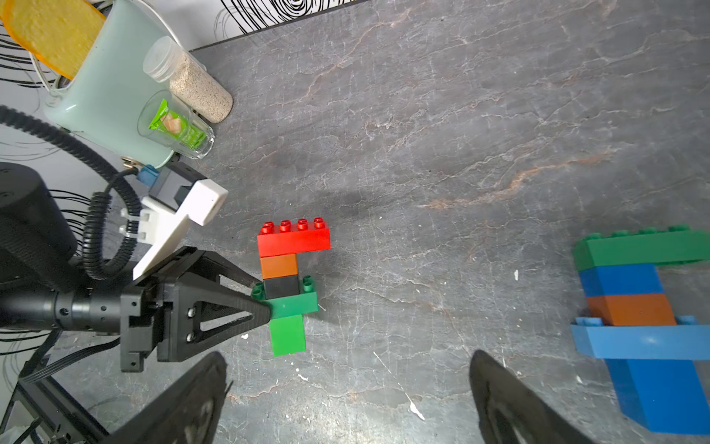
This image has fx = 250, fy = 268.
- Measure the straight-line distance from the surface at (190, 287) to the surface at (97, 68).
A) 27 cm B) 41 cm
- B)
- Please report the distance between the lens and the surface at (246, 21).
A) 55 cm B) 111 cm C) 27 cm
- A)
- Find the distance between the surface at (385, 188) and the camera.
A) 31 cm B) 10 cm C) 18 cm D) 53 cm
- A)
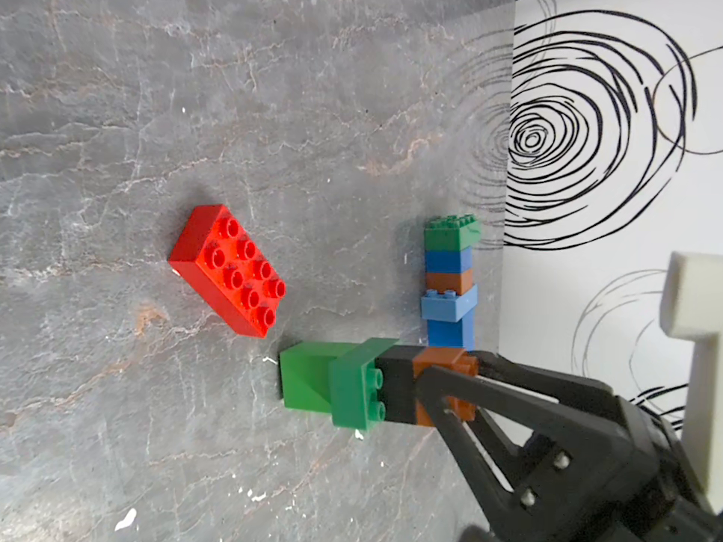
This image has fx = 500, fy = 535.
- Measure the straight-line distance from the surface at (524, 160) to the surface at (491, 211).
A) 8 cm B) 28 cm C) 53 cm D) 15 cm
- D)
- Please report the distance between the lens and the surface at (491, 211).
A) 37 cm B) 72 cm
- B)
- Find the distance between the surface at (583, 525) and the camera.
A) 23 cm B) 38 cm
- A)
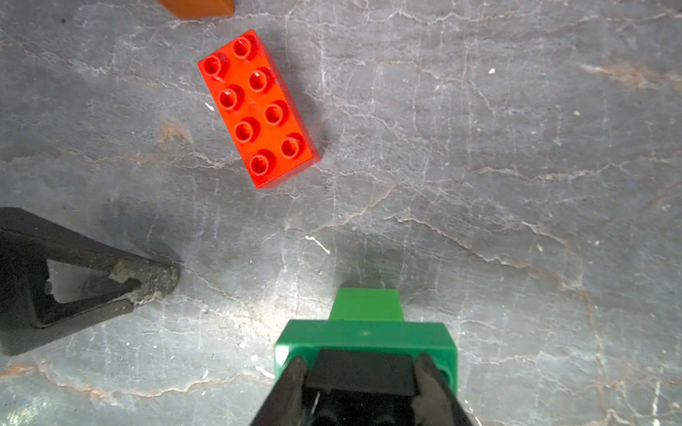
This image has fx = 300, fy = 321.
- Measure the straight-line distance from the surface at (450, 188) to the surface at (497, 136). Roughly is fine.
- 3 cm
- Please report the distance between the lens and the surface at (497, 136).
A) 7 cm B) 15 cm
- B)
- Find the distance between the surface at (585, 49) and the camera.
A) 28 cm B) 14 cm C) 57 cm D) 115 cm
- B)
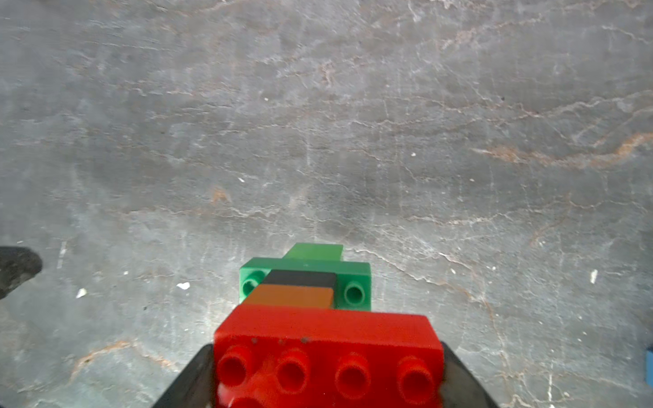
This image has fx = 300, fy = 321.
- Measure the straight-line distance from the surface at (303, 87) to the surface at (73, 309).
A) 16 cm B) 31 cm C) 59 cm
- B)
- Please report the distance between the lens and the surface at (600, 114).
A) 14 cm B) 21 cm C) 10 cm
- B)
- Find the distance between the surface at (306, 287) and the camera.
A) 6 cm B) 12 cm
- B)
